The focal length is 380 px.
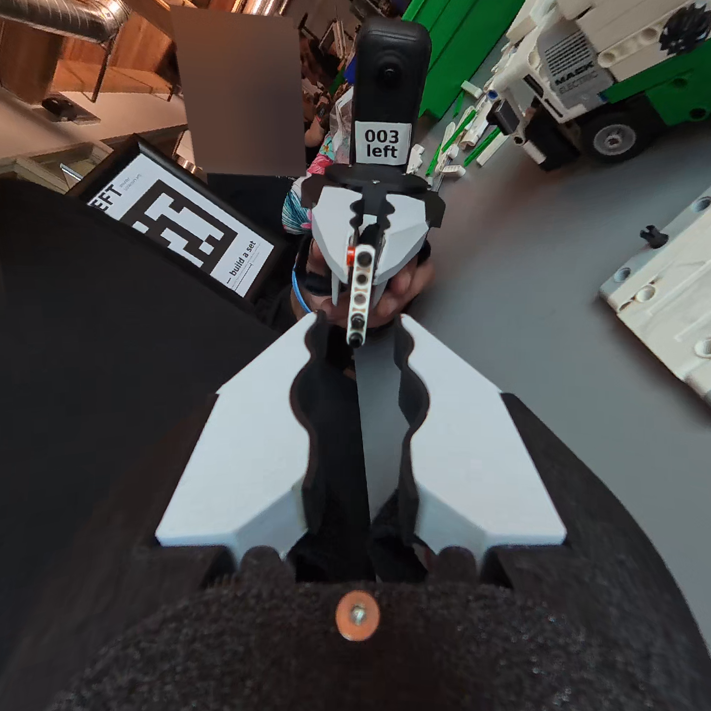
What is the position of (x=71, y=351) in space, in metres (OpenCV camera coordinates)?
(-0.154, -0.002, 0.209)

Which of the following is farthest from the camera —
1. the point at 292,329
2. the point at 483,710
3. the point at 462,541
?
the point at 292,329

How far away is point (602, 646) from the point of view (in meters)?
0.046

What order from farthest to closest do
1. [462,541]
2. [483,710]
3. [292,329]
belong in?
1. [292,329]
2. [462,541]
3. [483,710]

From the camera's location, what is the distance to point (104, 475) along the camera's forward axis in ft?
0.630

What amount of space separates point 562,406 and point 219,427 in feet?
0.452

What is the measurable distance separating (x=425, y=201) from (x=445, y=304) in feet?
0.245

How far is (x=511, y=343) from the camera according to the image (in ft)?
0.650

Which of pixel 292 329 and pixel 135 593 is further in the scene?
pixel 292 329

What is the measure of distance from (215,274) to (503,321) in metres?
0.563

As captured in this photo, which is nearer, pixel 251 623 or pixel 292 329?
pixel 251 623

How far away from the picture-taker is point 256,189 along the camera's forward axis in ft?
3.133

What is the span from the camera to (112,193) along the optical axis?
1.976 feet

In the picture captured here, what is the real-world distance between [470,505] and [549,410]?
11.3 cm

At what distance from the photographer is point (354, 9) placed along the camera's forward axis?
2.233m

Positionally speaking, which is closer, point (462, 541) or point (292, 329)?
point (462, 541)

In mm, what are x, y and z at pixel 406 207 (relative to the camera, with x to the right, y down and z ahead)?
(31, -87, 221)

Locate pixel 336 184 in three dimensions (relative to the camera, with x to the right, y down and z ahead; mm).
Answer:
(-12, -113, 248)

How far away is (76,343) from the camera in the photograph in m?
0.213

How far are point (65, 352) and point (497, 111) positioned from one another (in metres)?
0.263

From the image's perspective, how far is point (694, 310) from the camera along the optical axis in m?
0.122

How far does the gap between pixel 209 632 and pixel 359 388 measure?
282 millimetres

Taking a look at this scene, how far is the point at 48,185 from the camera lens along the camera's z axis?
9.247 ft
